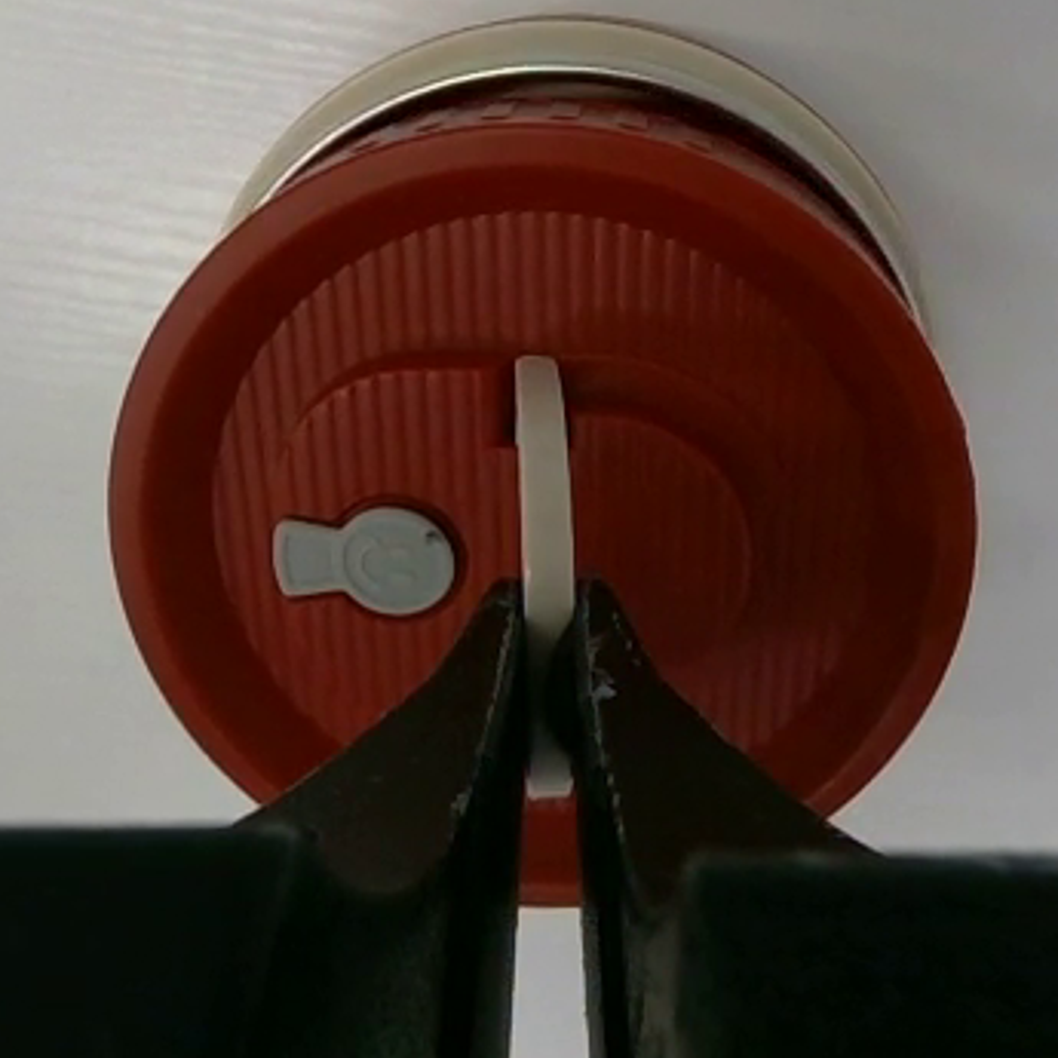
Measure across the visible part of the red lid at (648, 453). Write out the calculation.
Physical span ≈ 10.6 cm
Edges: (119, 439), (968, 462)
Span in pixels = √((968 − 119)² + (462 − 439)²) = 849 px
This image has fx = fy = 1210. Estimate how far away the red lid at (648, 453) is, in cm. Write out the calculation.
Distance = focal length × physical span / span in pixels = 1210 × 10.6 / 849 = 15.1 cm
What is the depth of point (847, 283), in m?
0.139
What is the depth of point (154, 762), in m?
0.272
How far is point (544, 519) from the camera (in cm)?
13.4
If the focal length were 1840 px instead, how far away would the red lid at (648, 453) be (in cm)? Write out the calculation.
Distance = focal length × physical span / span in pixels = 1840 × 10.6 / 849 = 23.0 cm
